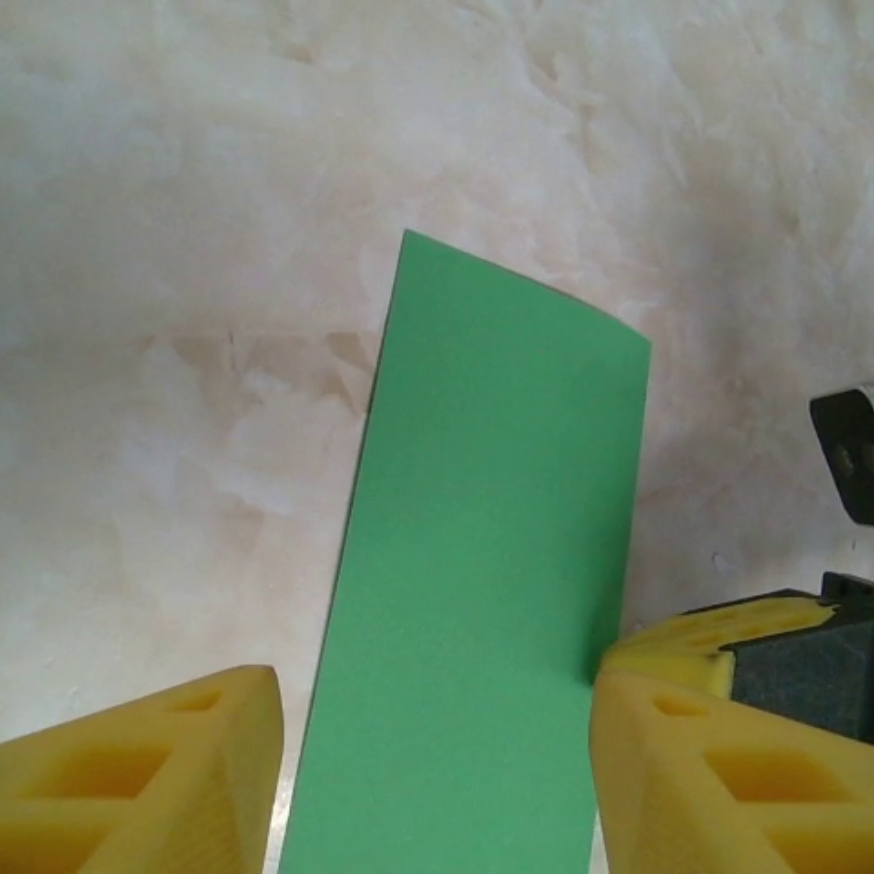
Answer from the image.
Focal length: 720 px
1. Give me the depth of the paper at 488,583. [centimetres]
20.1 centimeters
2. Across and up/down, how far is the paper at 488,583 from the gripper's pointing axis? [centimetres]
1.5 centimeters right, then 5.2 centimeters down
